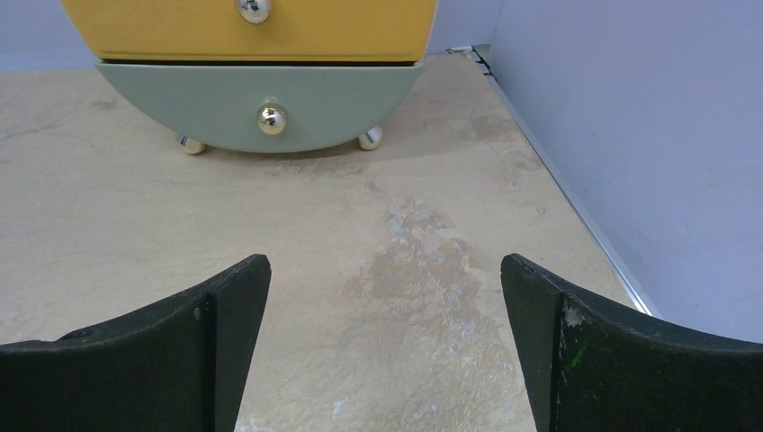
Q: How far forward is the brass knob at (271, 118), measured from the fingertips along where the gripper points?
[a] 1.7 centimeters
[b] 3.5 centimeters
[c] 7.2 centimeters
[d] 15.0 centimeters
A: d
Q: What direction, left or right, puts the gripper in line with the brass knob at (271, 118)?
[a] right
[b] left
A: b
